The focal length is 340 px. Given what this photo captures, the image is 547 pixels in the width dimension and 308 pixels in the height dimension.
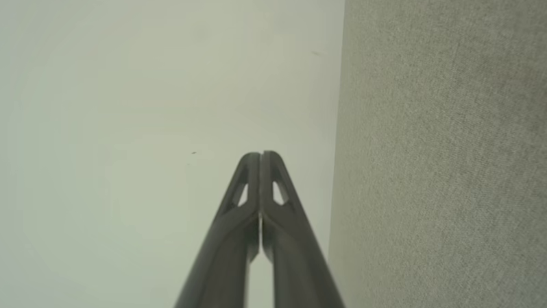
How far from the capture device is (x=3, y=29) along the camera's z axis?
43.9 cm

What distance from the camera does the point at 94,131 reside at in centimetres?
49.7

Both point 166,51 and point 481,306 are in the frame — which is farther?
point 166,51

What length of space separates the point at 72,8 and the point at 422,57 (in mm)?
436

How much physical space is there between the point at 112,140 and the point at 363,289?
0.41 meters

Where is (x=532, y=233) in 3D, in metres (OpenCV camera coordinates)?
(0.117, 0.036, 0.148)

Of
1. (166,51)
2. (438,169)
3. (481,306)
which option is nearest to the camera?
(481,306)

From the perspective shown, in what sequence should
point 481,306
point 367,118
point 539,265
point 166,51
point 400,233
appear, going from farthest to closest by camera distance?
point 166,51
point 367,118
point 400,233
point 481,306
point 539,265

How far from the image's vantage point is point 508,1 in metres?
0.15

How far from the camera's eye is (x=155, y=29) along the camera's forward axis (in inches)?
17.74

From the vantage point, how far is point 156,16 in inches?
17.48

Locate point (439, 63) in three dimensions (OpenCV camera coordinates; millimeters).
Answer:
(105, -57, 211)

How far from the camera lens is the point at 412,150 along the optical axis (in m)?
0.25

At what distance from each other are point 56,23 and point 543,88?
0.52m

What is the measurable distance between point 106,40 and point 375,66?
353 mm

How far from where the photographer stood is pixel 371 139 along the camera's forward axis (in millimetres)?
336

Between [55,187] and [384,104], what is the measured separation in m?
0.52

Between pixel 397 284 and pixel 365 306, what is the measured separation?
0.341 ft

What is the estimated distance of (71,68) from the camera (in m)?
0.46

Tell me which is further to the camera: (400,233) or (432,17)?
(400,233)

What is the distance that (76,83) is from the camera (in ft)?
1.53

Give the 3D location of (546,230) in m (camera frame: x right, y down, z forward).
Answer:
(0.118, 0.033, 0.141)

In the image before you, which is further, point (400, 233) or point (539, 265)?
point (400, 233)
